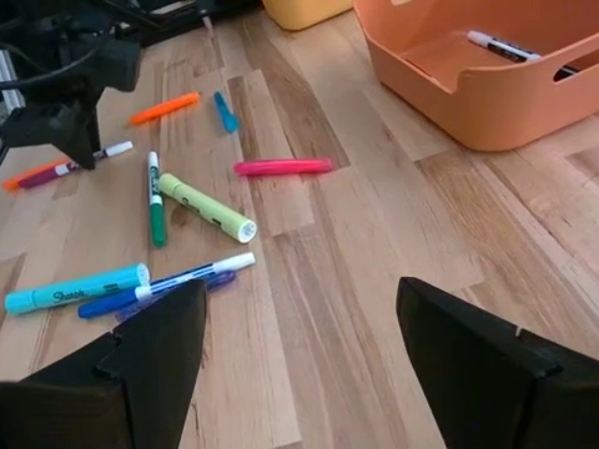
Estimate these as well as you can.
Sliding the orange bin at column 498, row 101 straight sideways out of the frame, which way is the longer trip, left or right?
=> left
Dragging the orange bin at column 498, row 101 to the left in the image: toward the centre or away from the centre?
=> toward the centre
